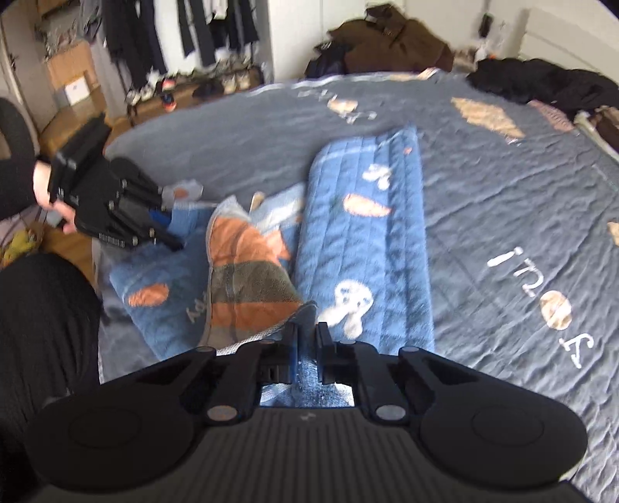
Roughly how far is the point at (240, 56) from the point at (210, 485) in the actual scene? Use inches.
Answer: Estimated: 91.5 inches.
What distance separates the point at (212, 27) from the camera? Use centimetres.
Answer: Around 140.0 centimetres.
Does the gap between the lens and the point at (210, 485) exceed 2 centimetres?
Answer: Yes.
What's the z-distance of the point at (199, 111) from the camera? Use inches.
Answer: I'd say 23.2 inches.
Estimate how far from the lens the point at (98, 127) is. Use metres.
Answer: It's roughly 0.228 metres from the lens.
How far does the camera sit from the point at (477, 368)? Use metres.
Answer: Roughly 0.235 metres.
